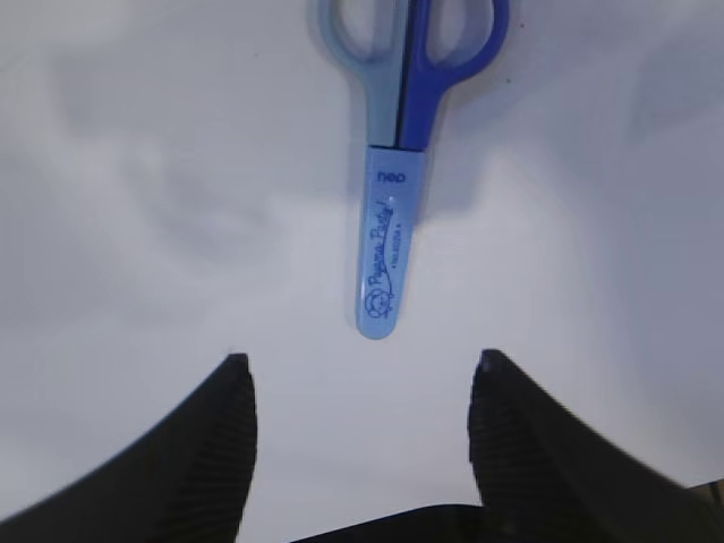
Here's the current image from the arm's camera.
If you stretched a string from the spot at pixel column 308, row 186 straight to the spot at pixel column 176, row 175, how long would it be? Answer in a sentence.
The direct distance between the spot at pixel column 308, row 186 and the spot at pixel column 176, row 175 works out to 4.4 cm.

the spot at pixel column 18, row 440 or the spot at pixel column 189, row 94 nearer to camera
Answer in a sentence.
Comparing the spot at pixel column 18, row 440 and the spot at pixel column 189, row 94, the smaller distance from the camera belongs to the spot at pixel column 189, row 94.

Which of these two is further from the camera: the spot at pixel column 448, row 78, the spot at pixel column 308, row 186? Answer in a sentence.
Comparing the spot at pixel column 308, row 186 and the spot at pixel column 448, row 78, the more distant object is the spot at pixel column 308, row 186.

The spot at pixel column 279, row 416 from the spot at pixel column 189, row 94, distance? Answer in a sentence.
The spot at pixel column 279, row 416 and the spot at pixel column 189, row 94 are 12.4 cm apart.

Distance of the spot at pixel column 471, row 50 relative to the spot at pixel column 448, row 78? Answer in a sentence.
The estimated distance from the spot at pixel column 471, row 50 to the spot at pixel column 448, row 78 is 1.2 cm.

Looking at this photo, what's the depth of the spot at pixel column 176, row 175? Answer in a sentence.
The range from the camera to the spot at pixel column 176, row 175 is 18.4 cm.

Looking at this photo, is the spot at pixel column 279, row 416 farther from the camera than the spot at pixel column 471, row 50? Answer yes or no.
yes

